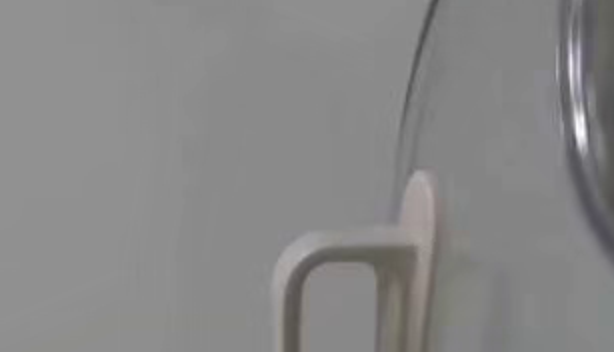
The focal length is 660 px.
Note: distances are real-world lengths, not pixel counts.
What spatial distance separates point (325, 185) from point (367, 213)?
0.138 ft

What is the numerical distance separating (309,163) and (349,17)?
0.391 feet

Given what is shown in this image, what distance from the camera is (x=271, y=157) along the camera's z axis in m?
0.546

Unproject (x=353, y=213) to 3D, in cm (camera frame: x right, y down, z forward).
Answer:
(3.7, 3.2, 55.1)

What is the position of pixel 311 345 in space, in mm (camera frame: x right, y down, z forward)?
(3, 146, 556)

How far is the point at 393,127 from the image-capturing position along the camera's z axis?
0.548 meters

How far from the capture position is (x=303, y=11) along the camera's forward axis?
0.543m

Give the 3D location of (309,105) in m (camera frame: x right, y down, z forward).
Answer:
(0.000, -0.056, 0.546)

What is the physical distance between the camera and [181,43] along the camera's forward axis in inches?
21.31

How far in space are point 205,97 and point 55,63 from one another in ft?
0.423

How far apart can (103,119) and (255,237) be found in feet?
0.526

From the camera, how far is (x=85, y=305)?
552 mm

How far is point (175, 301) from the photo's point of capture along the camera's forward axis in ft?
1.800

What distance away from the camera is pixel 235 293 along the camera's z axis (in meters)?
0.550

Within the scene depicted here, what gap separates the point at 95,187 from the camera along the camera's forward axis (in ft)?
1.793

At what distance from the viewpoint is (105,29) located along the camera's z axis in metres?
0.542
